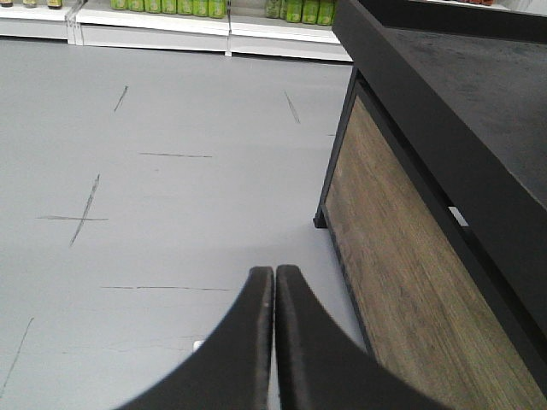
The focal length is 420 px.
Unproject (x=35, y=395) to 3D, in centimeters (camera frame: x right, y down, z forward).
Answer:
(-52.7, 45.7, 95.1)

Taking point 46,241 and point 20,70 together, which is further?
point 20,70

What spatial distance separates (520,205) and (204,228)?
109.8 centimetres

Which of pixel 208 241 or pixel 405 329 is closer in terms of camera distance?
pixel 405 329

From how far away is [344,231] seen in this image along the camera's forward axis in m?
1.22

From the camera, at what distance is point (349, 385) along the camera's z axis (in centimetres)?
6.4

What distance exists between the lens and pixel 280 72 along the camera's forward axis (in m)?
2.64

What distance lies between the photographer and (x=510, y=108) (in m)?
0.80

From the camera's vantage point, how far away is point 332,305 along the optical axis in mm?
1236

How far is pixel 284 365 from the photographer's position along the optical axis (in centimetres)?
9.8

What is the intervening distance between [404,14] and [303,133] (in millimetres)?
942

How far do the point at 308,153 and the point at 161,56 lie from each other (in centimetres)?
129.1

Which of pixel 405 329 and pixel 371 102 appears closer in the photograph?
pixel 405 329

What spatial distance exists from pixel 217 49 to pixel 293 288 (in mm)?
2811

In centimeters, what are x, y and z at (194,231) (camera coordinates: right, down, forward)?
(-25.9, 13.5, 141.8)

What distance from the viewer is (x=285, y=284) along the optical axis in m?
0.10

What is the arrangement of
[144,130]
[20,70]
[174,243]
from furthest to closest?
[20,70] > [144,130] > [174,243]

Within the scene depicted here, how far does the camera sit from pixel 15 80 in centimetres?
214.5

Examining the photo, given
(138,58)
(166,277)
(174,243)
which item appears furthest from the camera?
(138,58)

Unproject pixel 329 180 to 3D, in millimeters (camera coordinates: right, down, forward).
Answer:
(188, -36, 1370)

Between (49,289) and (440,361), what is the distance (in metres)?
1.01

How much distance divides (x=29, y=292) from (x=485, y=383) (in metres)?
1.11

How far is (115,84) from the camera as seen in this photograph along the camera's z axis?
222.9 centimetres
